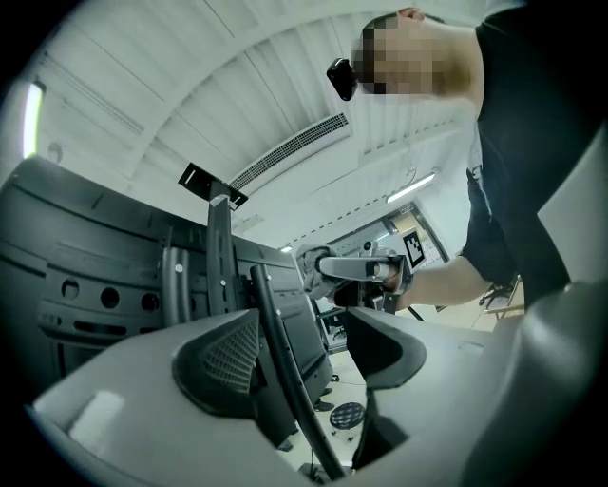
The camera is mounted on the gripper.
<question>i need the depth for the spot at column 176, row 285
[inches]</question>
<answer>approximately 6.9 in</answer>
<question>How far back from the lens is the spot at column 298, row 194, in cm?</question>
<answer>approximately 182.5 cm</answer>
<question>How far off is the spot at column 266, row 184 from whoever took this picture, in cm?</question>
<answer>approximately 151.8 cm</answer>
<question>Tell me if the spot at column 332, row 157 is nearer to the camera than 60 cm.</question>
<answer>no</answer>
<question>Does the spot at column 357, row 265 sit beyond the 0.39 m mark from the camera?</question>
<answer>no</answer>
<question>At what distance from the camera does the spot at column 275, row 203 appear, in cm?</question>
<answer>approximately 182.6 cm</answer>
